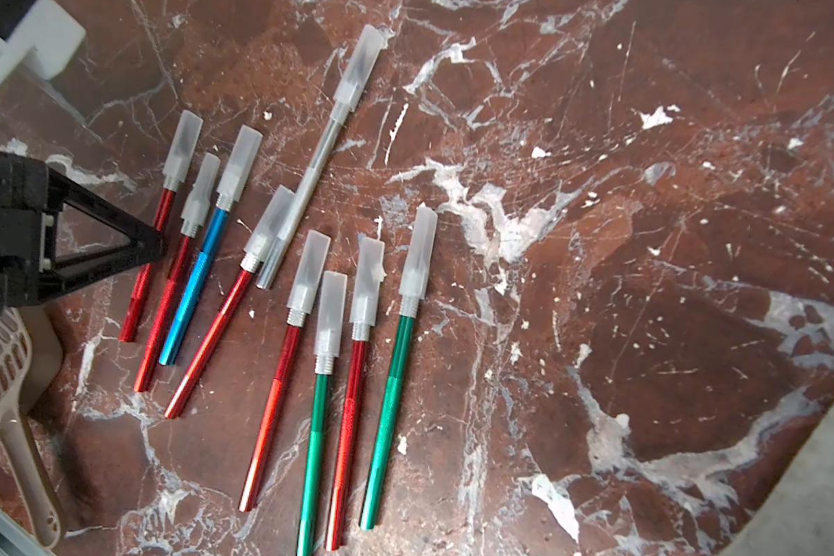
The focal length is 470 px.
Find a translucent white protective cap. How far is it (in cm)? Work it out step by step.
Pixel: (246, 142)
Opposite edges: (221, 208), (253, 129)
Size in pixels = √((253 - 221)² + (208 - 129)²) = 85 px
Physical size ≈ 4.7 cm
Distance from the camera = focal length · physical size / size in pixels = 470 · 4.7 / 85 = 26.0 cm
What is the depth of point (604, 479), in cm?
18.7
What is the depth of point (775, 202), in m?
0.178
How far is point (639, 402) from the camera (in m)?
0.186
